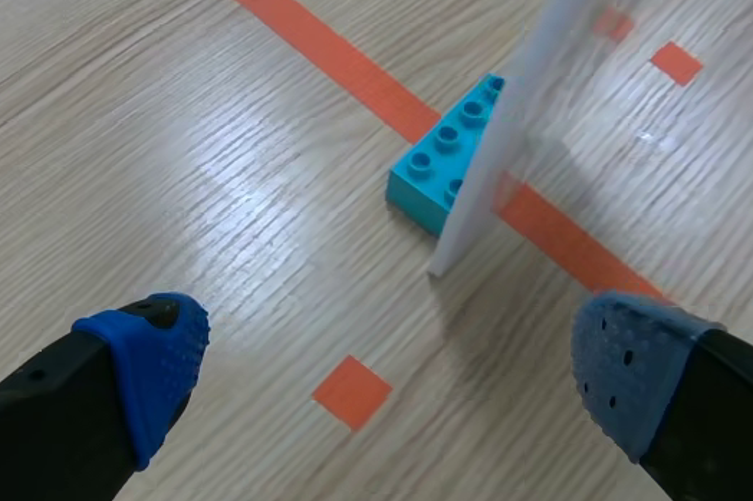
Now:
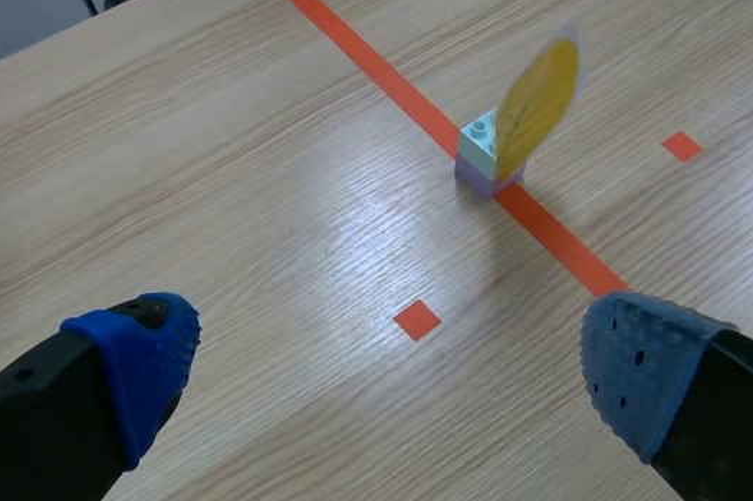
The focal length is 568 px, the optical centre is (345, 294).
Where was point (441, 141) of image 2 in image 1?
[341, 77]
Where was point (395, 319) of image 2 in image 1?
[316, 397]
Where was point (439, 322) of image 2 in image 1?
[388, 390]
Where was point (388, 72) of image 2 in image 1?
out of view
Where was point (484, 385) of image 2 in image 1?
[479, 487]
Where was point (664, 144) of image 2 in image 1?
[655, 62]
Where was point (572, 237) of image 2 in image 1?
[562, 217]
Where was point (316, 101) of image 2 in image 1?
[124, 22]
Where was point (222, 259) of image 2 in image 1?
out of view
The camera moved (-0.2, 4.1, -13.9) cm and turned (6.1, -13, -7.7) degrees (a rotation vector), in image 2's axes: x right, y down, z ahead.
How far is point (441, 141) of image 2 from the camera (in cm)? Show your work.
In image 1: (341, 77)
Lens distortion: small
With the camera's turn undone = (341, 77) rotated by (-6.1, 13, 7.7) degrees = (495, 149)
Disparity in x = 495 − 441 = 54 px
Pixels from centre = 495 − 345 = 150 px
Depth = (focal length × move right − pixels from centre × move ahead) ÷ disparity = (568 × (-0.2) − 150 × (-13.9)) ÷ 54 = (-113.6 − (-2085)) ÷ 54 = 1971.4 ÷ 54 = 36.5 cm
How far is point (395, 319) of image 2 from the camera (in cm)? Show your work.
In image 1: (316, 397)
Lens distortion: small
With the camera's turn undone = (316, 397) rotated by (-6.1, 13, 7.7) degrees = (428, 466)
Disparity in y = 466 − 319 = 147 px
Pixels from centre = 466 − 294 = 172 px
Depth = (focal length × move down − pixels from centre × move ahead) ÷ disparity = (568 × 4.1 − 172 × (-13.9)) ÷ 147 = (2328.8 − (-2390.8)) ÷ 147 = 4719.6 ÷ 147 = 32.1 cm
